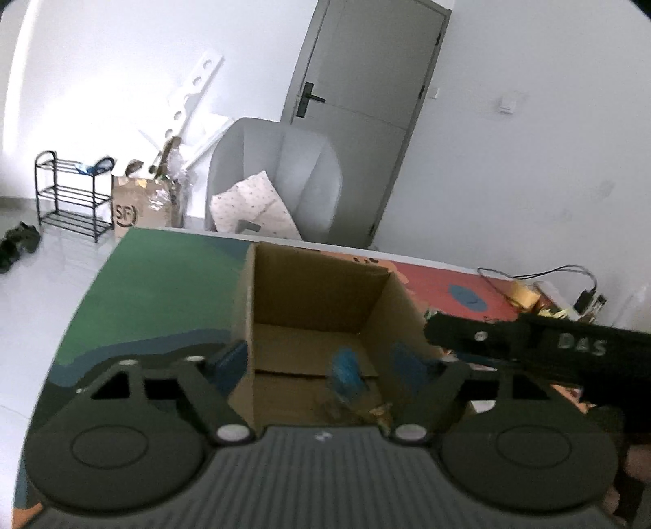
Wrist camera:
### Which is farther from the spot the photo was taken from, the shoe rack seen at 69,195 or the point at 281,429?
shoe rack seen at 69,195

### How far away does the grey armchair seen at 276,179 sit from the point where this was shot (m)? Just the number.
1.06

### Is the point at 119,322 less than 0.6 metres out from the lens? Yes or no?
yes

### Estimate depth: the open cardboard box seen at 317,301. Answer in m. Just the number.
0.33

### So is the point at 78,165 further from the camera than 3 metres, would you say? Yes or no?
no

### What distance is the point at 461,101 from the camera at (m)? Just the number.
1.39

